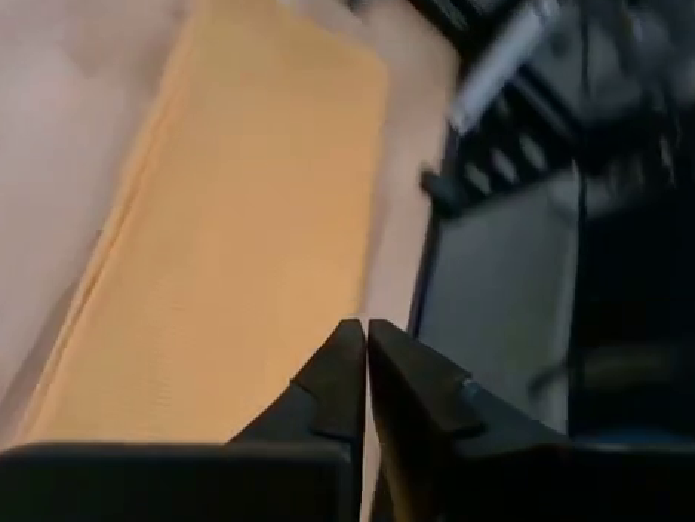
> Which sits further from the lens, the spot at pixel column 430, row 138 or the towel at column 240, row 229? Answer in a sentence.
Between the towel at column 240, row 229 and the spot at pixel column 430, row 138, the one lying at greater depth is the spot at pixel column 430, row 138.
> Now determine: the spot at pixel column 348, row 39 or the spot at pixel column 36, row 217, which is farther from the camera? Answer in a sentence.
Of the spot at pixel column 348, row 39 and the spot at pixel column 36, row 217, the one with the larger depth is the spot at pixel column 348, row 39.
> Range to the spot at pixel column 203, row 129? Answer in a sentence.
The depth of the spot at pixel column 203, row 129 is 321 millimeters.
